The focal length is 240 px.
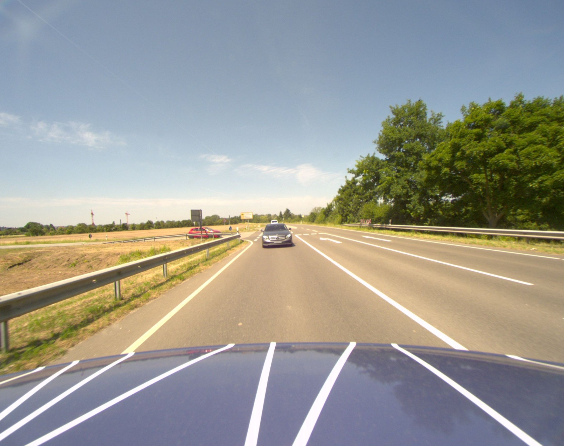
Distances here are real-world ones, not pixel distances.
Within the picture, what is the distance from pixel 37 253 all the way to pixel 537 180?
43094 millimetres

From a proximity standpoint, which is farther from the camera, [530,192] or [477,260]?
[530,192]

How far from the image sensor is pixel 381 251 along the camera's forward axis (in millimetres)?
11492

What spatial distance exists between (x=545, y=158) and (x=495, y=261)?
23.4 ft

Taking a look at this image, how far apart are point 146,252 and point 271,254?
52.3ft

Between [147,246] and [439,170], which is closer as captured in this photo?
[439,170]

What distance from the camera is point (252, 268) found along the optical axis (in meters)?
8.69

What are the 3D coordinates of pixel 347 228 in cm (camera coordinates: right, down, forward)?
(886, 80, 3272)

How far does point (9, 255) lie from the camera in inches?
929

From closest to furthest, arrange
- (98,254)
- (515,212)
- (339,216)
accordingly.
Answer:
(515,212)
(98,254)
(339,216)

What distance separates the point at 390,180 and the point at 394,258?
1342 cm

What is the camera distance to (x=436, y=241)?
15.0 metres

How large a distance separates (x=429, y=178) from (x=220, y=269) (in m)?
16.3

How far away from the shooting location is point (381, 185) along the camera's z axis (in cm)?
2436

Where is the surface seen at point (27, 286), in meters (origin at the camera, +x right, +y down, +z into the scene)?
(-18.74, 4.65, 16.62)

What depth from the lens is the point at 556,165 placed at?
36.5 feet

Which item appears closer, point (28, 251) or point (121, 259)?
point (121, 259)

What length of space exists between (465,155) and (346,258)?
10031mm

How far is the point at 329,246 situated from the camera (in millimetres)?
14477

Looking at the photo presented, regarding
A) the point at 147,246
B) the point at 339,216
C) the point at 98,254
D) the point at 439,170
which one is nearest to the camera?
the point at 439,170

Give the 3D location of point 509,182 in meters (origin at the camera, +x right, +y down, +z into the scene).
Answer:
(11.96, -2.10, 12.91)

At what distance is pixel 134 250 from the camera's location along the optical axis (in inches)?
921

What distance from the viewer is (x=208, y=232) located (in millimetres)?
27248
